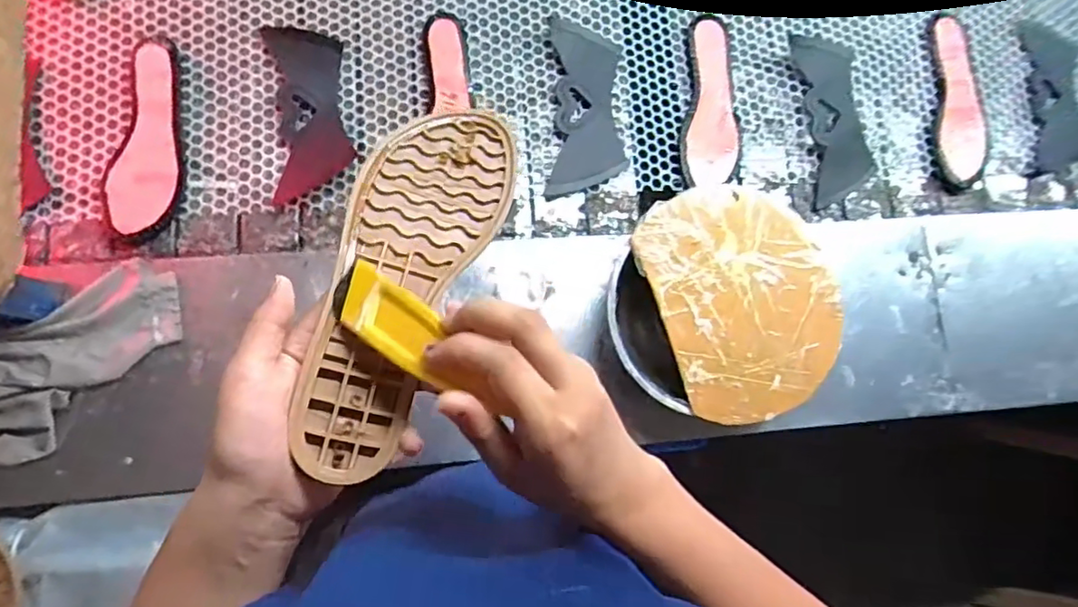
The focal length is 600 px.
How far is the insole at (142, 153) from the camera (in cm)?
66.9
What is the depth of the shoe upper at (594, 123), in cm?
73.3
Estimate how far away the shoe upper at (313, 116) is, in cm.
70.2
